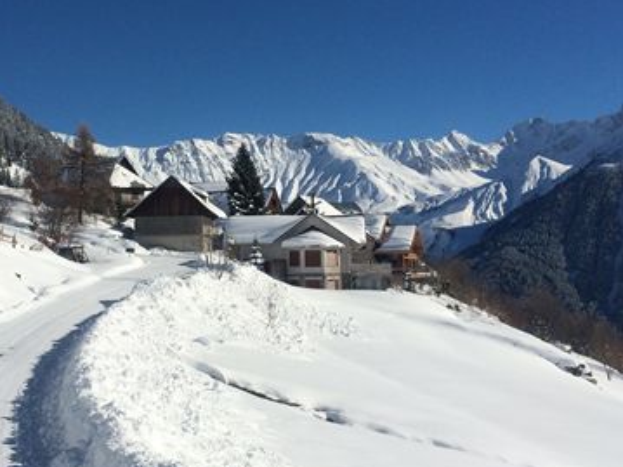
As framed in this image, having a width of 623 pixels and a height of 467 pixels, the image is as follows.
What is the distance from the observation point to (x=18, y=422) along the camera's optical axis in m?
13.7

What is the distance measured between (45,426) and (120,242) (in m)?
60.7

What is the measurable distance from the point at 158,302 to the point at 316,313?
10.9m

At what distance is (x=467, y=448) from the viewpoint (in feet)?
60.4

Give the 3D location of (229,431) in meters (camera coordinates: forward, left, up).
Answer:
(14.19, 1.58, -3.81)

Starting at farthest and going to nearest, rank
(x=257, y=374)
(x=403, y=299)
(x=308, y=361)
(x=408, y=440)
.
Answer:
(x=403, y=299) > (x=308, y=361) > (x=257, y=374) > (x=408, y=440)

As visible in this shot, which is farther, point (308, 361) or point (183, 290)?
point (183, 290)

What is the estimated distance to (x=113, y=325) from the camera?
2321 cm

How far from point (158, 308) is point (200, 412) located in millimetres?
14624

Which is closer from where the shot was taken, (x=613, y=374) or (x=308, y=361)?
(x=308, y=361)

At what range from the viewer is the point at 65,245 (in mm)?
60466

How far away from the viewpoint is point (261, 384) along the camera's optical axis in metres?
21.4

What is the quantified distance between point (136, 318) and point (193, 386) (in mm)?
8748

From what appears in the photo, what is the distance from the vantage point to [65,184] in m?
77.3

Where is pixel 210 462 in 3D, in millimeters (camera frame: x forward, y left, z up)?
(11020, 1514, -3428)

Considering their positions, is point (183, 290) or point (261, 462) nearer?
point (261, 462)

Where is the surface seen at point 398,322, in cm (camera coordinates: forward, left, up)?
(4170, -471, -490)

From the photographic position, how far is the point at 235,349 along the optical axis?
2660 cm

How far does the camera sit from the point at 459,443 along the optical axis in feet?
61.4

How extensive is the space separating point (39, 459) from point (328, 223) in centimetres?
5755

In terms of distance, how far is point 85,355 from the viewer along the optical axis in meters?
17.8

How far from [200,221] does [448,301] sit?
87.5 ft

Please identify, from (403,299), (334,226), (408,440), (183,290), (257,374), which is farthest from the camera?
(334,226)
